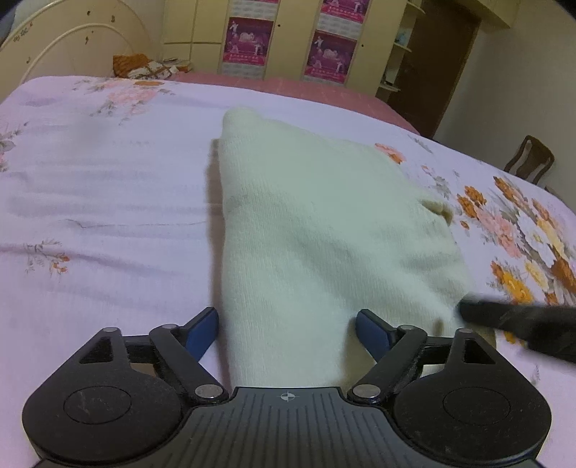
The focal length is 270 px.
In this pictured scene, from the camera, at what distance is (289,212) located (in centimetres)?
16.7

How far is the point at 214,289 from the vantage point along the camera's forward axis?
0.166 meters

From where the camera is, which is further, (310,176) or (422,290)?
(310,176)

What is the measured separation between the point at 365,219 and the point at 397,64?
3.244 metres

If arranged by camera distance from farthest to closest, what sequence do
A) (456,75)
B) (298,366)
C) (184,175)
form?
(456,75), (184,175), (298,366)

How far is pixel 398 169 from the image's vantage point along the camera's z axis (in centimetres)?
29.8

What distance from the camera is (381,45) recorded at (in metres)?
1.881

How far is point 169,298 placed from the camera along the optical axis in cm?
15.4

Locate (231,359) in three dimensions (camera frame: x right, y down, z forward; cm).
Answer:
(-2.8, 5.5, 12.5)

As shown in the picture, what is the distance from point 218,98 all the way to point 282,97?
0.129m

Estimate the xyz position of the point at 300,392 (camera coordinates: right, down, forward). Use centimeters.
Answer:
(0.3, 3.8, 6.4)

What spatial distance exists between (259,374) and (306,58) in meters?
2.617

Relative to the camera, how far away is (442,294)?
17.6 cm

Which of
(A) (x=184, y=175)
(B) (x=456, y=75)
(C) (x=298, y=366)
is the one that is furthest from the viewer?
(B) (x=456, y=75)

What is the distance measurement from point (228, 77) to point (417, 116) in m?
2.453

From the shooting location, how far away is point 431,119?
2.883m

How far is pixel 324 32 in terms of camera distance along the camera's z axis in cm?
180.7

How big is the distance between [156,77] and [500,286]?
1.929 meters

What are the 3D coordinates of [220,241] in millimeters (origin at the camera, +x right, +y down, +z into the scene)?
(-50, -6, 192)

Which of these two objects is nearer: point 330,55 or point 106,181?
point 106,181

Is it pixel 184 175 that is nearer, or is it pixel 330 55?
pixel 184 175

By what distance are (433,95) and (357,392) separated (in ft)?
12.192

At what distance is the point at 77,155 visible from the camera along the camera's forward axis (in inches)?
8.60
